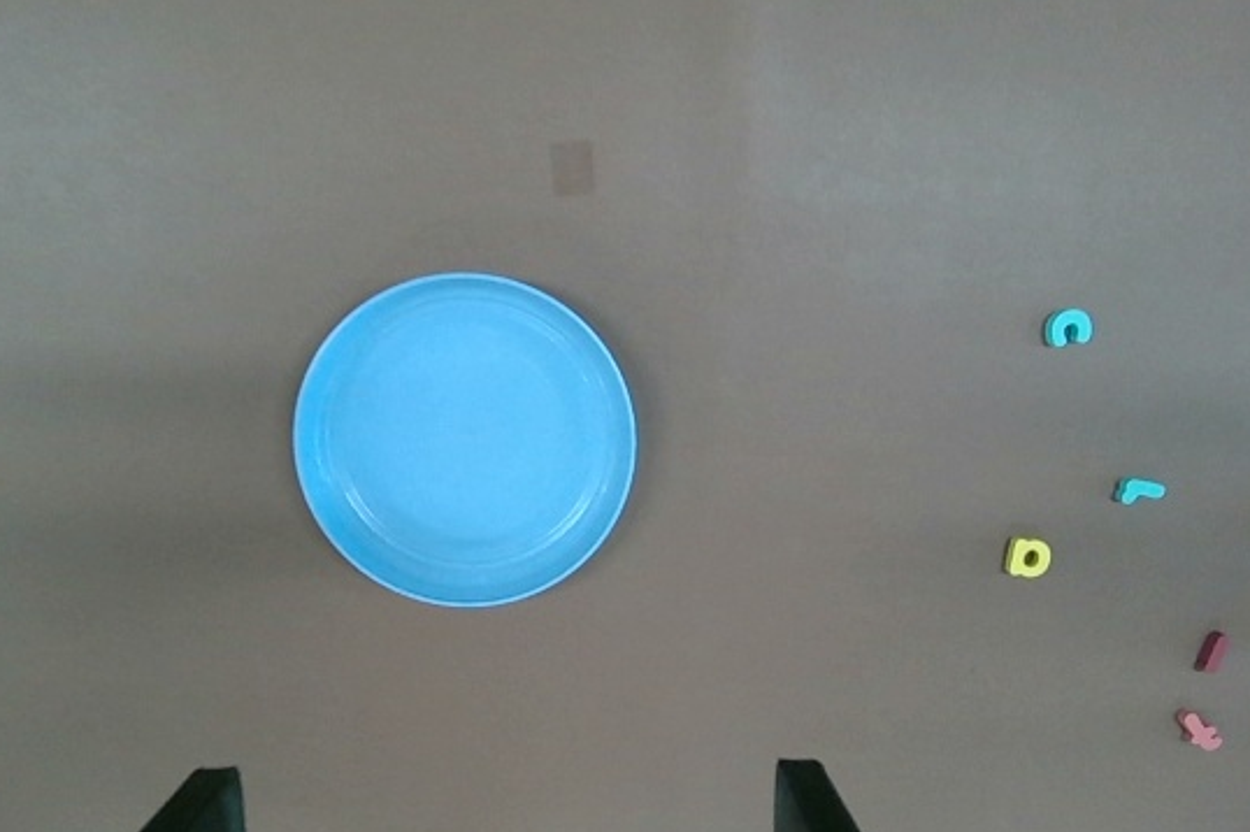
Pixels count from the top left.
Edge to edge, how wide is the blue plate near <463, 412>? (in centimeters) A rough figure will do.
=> 20
